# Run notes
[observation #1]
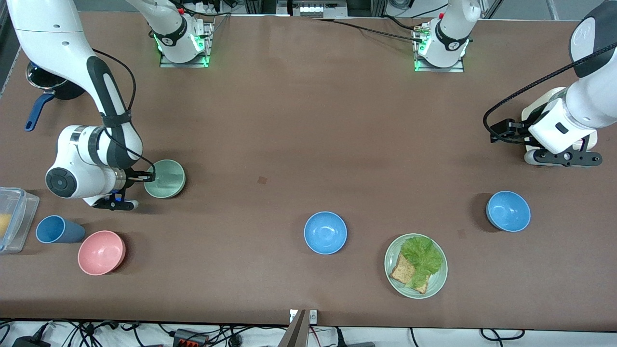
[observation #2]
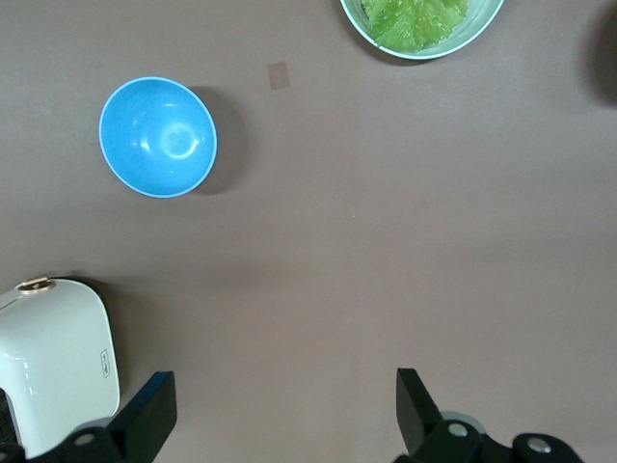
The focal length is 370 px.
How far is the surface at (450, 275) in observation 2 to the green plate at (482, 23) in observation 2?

Approx. 31.3 centimeters

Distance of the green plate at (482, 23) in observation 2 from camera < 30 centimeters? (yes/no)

No

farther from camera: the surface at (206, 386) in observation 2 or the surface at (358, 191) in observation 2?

The surface at (206, 386) in observation 2

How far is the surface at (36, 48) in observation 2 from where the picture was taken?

Approx. 45.0 centimeters

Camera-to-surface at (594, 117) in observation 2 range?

Approx. 46.8 centimeters

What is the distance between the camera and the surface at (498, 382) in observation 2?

Approx. 56.8 centimeters

